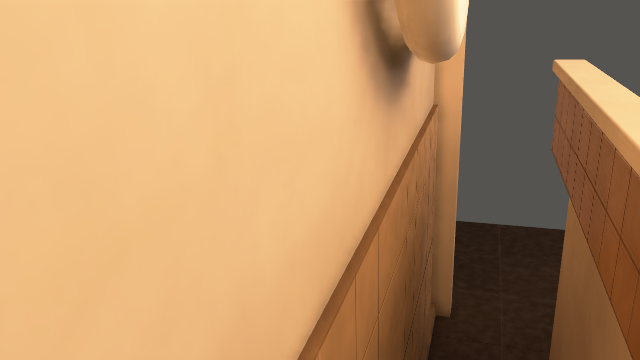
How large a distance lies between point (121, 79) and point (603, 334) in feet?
3.454

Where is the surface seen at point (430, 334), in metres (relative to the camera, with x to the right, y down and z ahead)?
(0.425, 0.594, 2.040)

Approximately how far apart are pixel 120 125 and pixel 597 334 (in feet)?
3.582

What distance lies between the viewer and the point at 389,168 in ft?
3.647

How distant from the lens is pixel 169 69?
1.041 ft

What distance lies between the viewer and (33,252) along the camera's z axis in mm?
228

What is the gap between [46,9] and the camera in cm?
22.7

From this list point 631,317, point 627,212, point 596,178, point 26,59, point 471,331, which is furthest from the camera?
point 471,331

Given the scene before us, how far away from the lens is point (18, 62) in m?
0.215

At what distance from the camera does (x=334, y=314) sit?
26.54 inches

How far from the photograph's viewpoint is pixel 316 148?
0.610m

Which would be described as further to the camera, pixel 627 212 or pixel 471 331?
pixel 471 331

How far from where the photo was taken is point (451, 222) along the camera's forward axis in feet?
6.891

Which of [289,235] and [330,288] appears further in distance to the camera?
[330,288]

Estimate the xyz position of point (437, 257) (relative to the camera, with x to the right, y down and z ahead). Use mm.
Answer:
(480, 316, 2165)

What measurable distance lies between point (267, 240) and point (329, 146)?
211 mm

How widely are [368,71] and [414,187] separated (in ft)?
2.020

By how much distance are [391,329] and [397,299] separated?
0.278ft

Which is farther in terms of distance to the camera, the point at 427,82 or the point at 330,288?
the point at 427,82

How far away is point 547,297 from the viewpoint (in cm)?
235.3

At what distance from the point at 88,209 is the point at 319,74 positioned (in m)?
0.387

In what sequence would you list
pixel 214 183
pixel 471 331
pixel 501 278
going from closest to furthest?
pixel 214 183 < pixel 471 331 < pixel 501 278

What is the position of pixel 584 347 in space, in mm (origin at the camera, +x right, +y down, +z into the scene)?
(591, 374, 1185)
